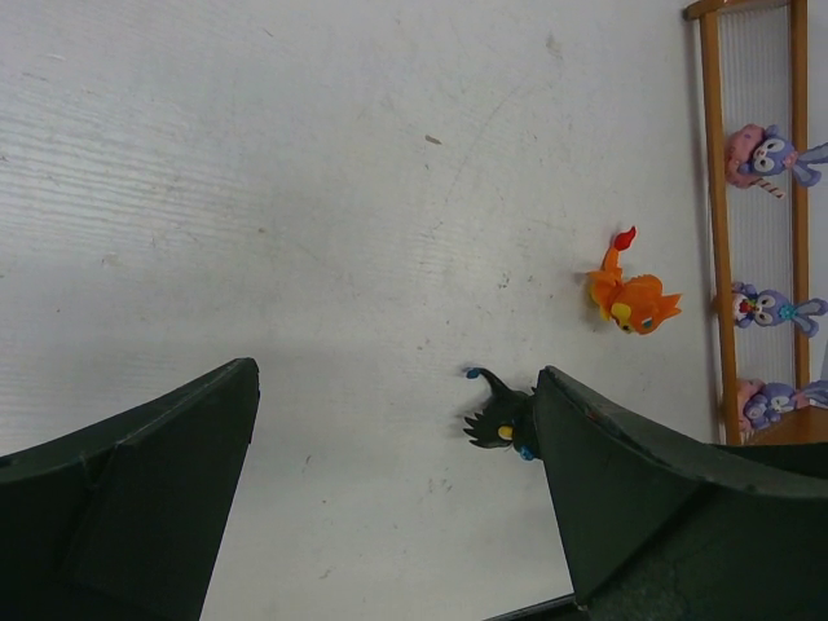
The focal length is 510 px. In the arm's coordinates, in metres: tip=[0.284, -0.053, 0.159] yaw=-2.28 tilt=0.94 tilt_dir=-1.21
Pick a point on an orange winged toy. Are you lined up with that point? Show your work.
Orange winged toy: pixel (634, 303)
Where the gripper would land, going straight down: (254, 323)
Offset right in the picture ≈ 0.268 m
Offset up in the picture ≈ 0.006 m
Picture right, in the arm's axes = (cos(yaw), sin(yaw)) = (cos(-2.28), sin(-2.28)) = (-0.651, -0.759)
Picture up, in the arm's axes = (-sin(yaw), cos(yaw)) = (0.759, -0.651)
Move = offset right · picture right + offset up · picture up = 0.268 · (-0.651, -0.759) + 0.006 · (0.759, -0.651) = (-0.170, -0.207) m
Target = tip + move = (0.284, -0.053) + (-0.170, -0.207) = (0.114, -0.260) m
Distance to move = √((-0.170)² + (-0.207)²) = 0.268 m
Lined up (within 0.02 m)? 0.268 ≥ 0.02, so no
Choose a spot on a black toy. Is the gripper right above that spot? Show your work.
Black toy: pixel (505, 423)
Where the gripper would land, going straight down: (254, 323)
Offset right in the picture ≈ 0.160 m
Offset up in the picture ≈ -0.074 m
Picture right, in the arm's axes = (cos(yaw), sin(yaw)) = (cos(-2.28), sin(-2.28)) = (-0.651, -0.759)
Picture up, in the arm's axes = (-sin(yaw), cos(yaw)) = (0.759, -0.651)
Move = offset right · picture right + offset up · picture up = 0.160 · (-0.651, -0.759) + (-0.074) · (0.759, -0.651) = (-0.160, -0.073) m
Target = tip + move = (0.284, -0.053) + (-0.160, -0.073) = (0.124, -0.126) m
Distance to move = √((-0.160)² + (-0.073)²) = 0.176 m
Lined up (within 0.02 m)? 0.176 ≥ 0.02, so no
